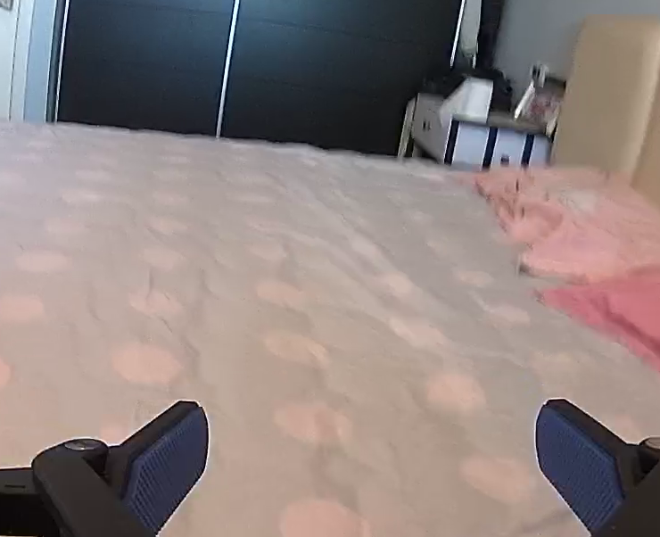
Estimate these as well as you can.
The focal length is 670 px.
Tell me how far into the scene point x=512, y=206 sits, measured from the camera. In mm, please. 1431 mm.
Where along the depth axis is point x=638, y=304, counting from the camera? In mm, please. 936 mm.
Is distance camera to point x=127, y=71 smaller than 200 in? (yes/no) Yes.
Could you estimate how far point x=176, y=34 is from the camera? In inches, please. 99.5 in.
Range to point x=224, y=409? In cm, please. 62.4 cm.
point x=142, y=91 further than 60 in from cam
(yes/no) Yes.
